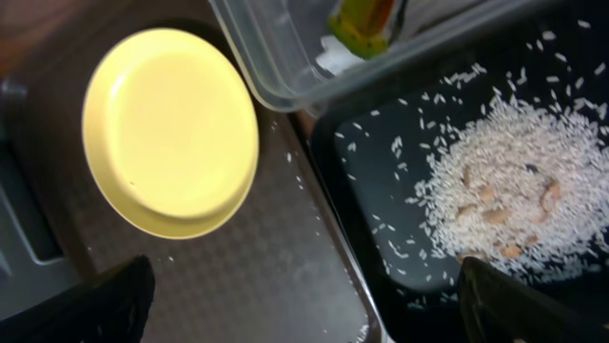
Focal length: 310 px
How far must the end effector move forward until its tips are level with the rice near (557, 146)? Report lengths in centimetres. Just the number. 12.6
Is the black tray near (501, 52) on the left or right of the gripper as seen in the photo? right
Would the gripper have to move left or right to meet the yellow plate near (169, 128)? left
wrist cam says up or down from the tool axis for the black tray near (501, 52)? up
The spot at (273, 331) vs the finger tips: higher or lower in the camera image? lower
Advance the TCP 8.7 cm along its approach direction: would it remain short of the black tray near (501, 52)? yes
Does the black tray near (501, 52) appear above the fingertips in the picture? yes
